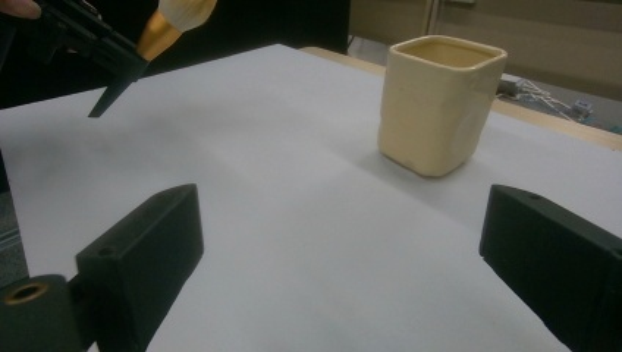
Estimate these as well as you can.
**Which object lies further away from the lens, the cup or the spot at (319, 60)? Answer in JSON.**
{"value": "spot at (319, 60)"}

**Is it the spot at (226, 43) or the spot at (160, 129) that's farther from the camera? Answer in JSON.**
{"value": "spot at (226, 43)"}

